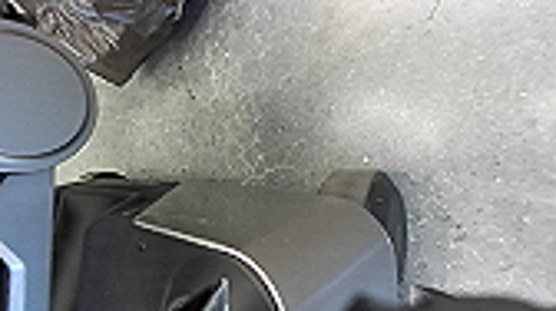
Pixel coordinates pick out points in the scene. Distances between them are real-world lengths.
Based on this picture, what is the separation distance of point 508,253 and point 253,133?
36.1cm

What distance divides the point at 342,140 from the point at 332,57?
0.378 ft

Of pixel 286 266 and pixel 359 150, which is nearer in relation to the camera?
pixel 286 266

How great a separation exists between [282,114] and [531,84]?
0.293 m

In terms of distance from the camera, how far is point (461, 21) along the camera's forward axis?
1.066 feet

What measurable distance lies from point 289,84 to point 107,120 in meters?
0.541

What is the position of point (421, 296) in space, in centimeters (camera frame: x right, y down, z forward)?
(4.9, 4.8, 10.1)

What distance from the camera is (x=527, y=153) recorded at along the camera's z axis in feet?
0.973

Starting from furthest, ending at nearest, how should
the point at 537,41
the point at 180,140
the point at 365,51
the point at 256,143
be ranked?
the point at 180,140
the point at 256,143
the point at 365,51
the point at 537,41

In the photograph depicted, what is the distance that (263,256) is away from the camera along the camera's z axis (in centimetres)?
16.6

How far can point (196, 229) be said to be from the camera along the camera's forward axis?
7.96 inches

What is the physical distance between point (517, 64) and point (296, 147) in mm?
272

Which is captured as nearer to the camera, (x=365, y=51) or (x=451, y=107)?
(x=451, y=107)

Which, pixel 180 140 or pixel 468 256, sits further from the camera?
pixel 180 140

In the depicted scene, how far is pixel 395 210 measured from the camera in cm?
30.5

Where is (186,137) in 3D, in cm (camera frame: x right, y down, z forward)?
(-17.6, -3.6, 58.5)

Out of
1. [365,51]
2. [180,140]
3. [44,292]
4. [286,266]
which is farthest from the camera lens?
[180,140]

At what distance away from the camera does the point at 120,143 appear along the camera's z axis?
0.723 metres

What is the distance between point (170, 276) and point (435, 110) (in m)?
0.319

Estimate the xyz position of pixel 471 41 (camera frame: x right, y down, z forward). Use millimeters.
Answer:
(209, -123, 321)

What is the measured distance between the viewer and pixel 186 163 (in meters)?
0.589

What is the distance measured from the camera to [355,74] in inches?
15.51

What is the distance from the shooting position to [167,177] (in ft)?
2.042
